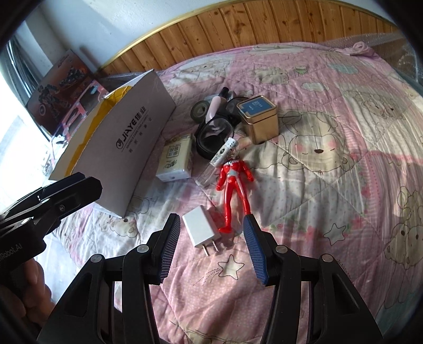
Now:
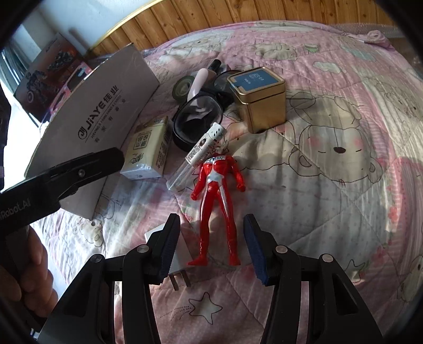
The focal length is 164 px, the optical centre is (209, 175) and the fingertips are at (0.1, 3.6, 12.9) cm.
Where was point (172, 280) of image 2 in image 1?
[205, 249]
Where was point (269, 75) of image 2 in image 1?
[266, 102]
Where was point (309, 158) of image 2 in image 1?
[296, 158]
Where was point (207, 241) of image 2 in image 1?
[230, 217]
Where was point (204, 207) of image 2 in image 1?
[226, 194]
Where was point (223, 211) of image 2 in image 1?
[240, 196]
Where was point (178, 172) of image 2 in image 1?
[204, 174]
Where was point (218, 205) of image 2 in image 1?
[236, 192]
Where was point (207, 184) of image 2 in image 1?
[227, 178]
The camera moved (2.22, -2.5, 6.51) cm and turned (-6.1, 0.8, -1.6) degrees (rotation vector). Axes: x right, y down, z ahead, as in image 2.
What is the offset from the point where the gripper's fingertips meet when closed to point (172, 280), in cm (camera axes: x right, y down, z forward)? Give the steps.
Same point in image 1: (205, 249)
Lens distortion: too large to triangulate
Depth ≈ 12.0 cm
Right of the camera ≈ -3.3 cm
Down from the camera ≈ 9.3 cm
From the fingertips = (right, down, depth) - fingertips = (-3.3, 9.3, 12.0) - (0.1, 3.6, 12.9) = (-3.4, 5.7, -0.9) cm
Is that point where the fingertips would close? no
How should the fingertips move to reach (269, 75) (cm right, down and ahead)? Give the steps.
Same point in image 1: (266, 102)
Lens distortion: too large to triangulate
Depth ≈ 13.2 cm
Right of the camera ≈ 6.0 cm
Down from the camera ≈ -9.9 cm
From the fingertips = (right, down, depth) - fingertips = (6.0, -9.9, 13.2) - (0.1, 3.6, 12.9) = (5.9, -13.5, 0.3) cm
Is that point where the fingertips would close? no
